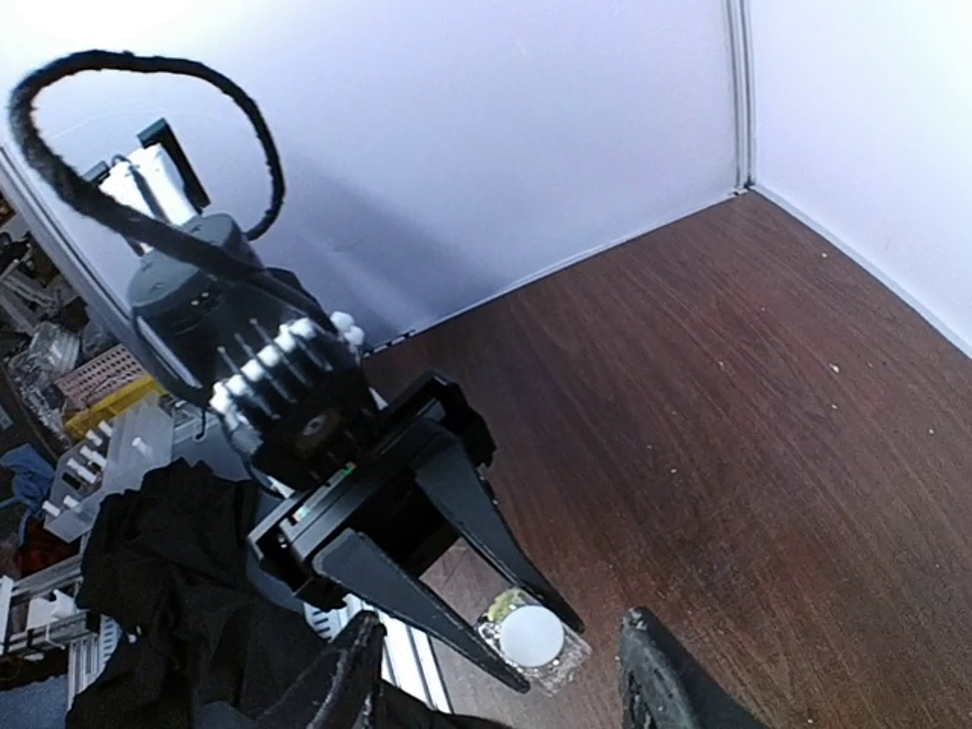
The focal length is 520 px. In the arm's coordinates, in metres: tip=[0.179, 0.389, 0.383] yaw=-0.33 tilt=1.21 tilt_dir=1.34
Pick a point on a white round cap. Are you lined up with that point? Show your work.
White round cap: at (532, 631)
Spot straight below the gripper: (549, 676)
Error right in the image ≈ -0.003 m
Error up in the image ≈ 0.013 m
Image right, in the arm's axes = (cos(yaw), sin(yaw)) = (cos(-0.33), sin(-0.33)) = (0.946, -0.324)
Image up, in the arm's axes = (-sin(yaw), cos(yaw)) = (0.324, 0.946)
Move = error right × image right + error up × image up = -0.003 × (0.946, -0.324) + 0.013 × (0.324, 0.946) = (0.001, 0.013) m
Target = tip + move = (0.179, 0.389) + (0.001, 0.013) = (0.180, 0.402) m
Distance to move = √(0.001² + 0.013²) = 0.013 m
Lined up (within 0.02 m)? 0.013 < 0.02, so yes
